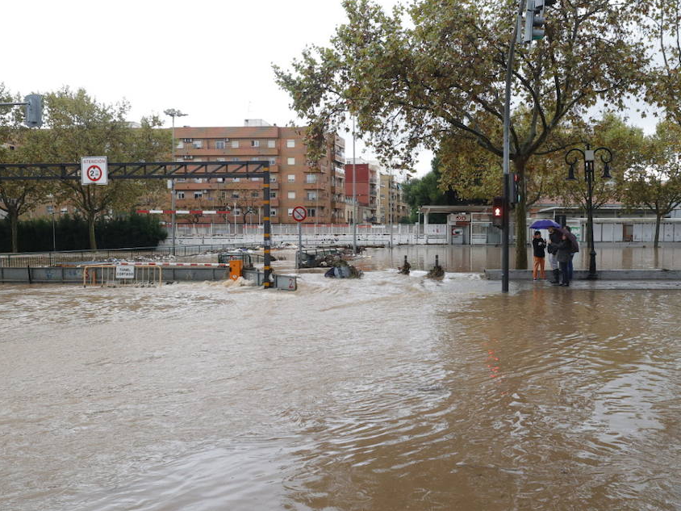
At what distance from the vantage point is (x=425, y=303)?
14431 millimetres

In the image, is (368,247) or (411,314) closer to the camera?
(411,314)

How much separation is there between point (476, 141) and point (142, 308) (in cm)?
1354

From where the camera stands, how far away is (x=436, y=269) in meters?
22.3

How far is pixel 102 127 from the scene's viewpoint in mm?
42486

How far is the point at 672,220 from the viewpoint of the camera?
53.8m

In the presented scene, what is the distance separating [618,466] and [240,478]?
109 inches

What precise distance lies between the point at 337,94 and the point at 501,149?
7202 mm

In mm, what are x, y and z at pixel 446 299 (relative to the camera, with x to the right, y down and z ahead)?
(2809, 1146, 15434)

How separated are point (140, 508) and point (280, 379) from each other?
3.24m

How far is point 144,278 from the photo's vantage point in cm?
2204

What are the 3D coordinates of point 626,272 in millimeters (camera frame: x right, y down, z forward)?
(10561, 620, 20953)

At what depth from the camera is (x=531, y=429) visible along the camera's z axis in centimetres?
507

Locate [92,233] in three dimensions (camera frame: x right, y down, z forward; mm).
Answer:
(-17100, -1484, 44061)

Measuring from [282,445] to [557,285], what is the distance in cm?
1585

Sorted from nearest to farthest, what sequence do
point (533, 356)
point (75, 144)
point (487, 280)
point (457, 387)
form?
point (457, 387) → point (533, 356) → point (487, 280) → point (75, 144)

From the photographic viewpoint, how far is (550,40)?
59.1 ft

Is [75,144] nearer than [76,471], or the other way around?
[76,471]

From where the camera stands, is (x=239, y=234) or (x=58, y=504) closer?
(x=58, y=504)

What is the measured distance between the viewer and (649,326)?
412 inches

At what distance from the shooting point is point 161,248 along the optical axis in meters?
51.4

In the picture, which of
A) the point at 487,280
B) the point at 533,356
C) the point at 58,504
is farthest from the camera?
the point at 487,280

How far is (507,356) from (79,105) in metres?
40.8
